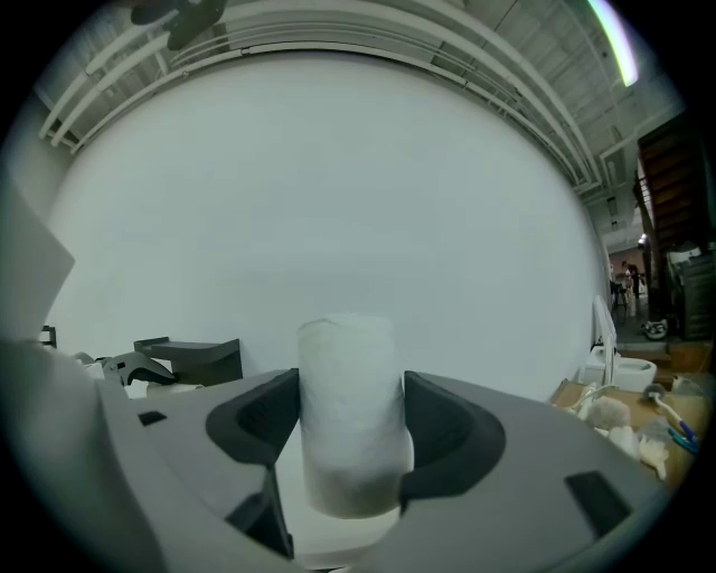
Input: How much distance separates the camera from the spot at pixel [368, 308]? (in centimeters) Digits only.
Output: 30.7
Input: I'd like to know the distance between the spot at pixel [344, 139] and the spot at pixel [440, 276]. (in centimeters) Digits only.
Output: 42.8
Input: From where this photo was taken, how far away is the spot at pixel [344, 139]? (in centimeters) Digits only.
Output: 36.3
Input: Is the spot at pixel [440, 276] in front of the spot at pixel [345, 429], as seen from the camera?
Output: No
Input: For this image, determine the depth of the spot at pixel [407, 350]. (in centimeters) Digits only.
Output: 30.9
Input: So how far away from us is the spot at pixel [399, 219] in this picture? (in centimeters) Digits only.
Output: 34.9
